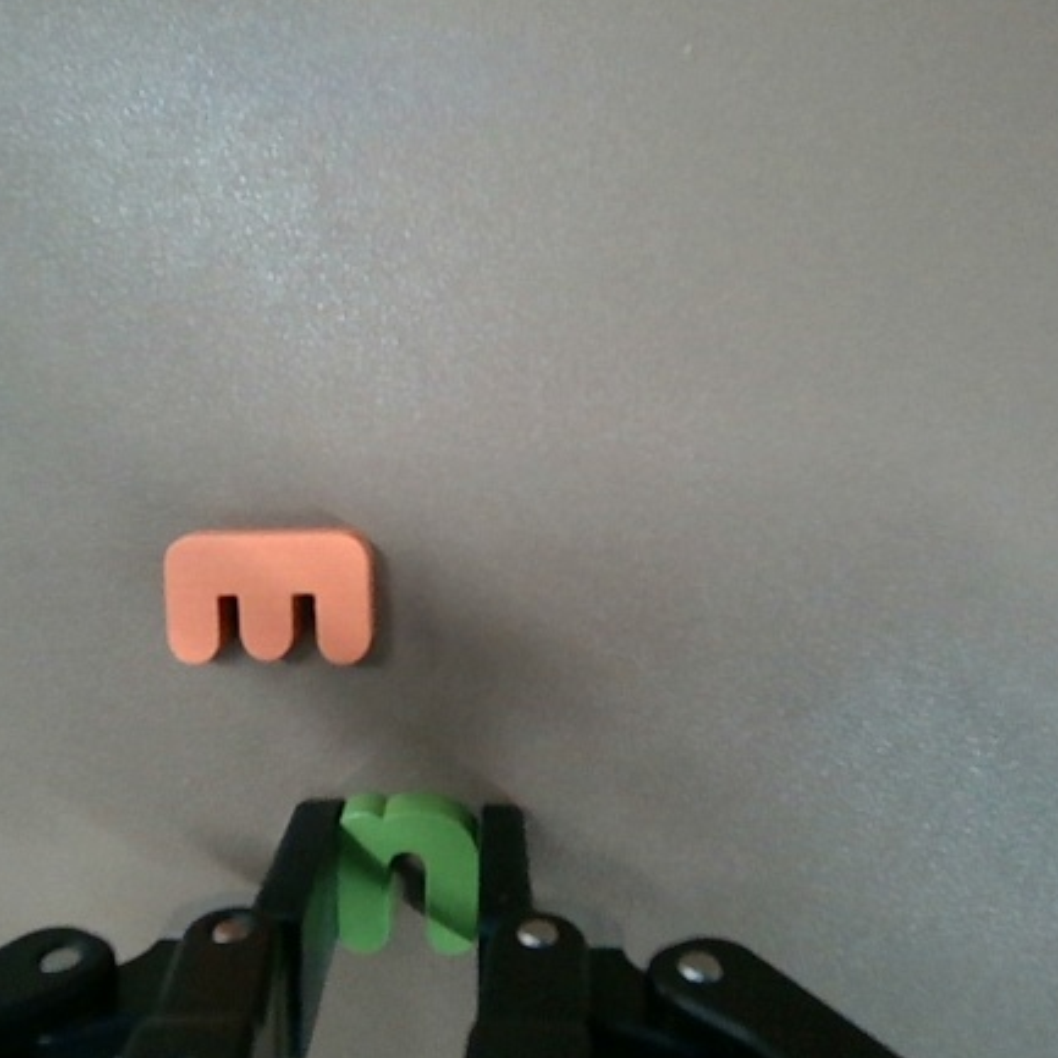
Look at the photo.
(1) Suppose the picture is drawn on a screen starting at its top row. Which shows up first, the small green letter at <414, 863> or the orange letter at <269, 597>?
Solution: the orange letter
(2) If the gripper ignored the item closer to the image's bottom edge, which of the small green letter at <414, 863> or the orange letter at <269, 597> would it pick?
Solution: the orange letter
